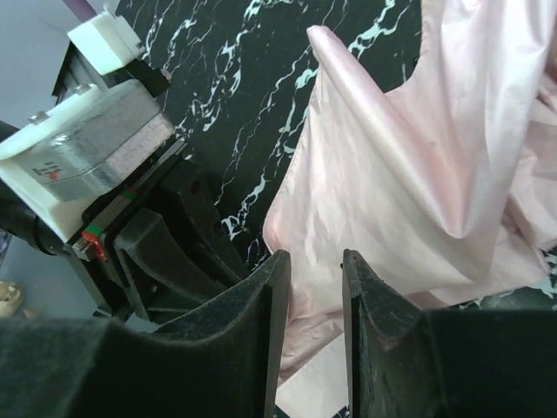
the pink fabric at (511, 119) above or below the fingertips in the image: above
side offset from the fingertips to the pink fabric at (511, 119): 2.8 inches right
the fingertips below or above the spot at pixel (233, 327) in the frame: above
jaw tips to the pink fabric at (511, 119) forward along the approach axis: 1.1 inches
